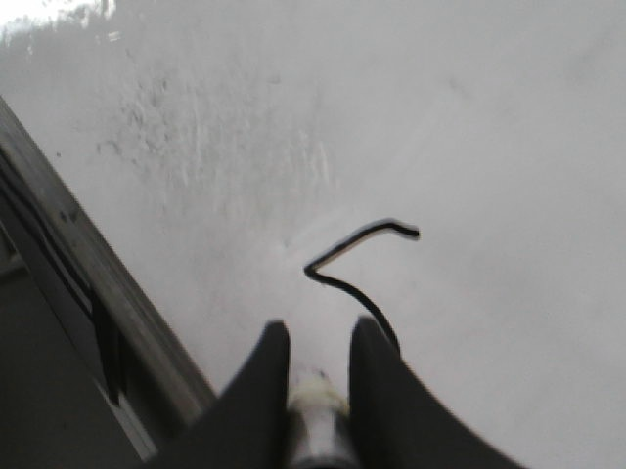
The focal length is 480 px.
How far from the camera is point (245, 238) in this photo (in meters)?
0.223

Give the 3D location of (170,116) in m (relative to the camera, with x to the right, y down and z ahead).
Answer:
(-0.077, -0.057, 0.255)

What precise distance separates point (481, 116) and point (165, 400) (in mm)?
183

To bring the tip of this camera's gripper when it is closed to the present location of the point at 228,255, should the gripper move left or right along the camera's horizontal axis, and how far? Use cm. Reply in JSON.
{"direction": "left", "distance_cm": 4.2}

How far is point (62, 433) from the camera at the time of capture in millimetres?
984

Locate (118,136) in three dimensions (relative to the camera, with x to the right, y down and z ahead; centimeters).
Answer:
(-11.0, -4.9, 26.8)

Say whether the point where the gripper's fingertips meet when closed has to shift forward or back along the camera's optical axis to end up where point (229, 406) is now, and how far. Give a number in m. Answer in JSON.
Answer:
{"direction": "back", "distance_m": 0.042}

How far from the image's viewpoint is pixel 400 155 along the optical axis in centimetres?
19.7

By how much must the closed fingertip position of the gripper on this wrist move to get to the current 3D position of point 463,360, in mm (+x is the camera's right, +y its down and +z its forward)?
(52, 17, 56)

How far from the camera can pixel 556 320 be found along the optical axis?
16.3 centimetres

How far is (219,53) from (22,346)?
110.4 cm

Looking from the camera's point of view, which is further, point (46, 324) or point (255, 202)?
point (46, 324)

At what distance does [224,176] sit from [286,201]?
3.8 cm

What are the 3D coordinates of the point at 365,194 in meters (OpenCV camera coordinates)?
(0.020, -0.012, 0.201)

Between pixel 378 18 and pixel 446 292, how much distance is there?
0.401 feet

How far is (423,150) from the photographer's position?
193mm

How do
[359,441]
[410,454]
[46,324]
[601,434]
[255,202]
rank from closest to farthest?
[410,454]
[359,441]
[601,434]
[255,202]
[46,324]

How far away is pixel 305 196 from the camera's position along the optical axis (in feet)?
0.699

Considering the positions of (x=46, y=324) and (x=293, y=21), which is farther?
(x=46, y=324)

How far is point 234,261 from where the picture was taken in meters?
0.223

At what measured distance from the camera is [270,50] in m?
0.234

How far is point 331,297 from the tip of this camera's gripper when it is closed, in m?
0.083

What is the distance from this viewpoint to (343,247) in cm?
20.1

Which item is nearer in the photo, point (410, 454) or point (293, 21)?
point (410, 454)

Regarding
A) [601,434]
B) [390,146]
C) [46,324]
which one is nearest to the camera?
[601,434]

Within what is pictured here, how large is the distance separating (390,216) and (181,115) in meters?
0.128
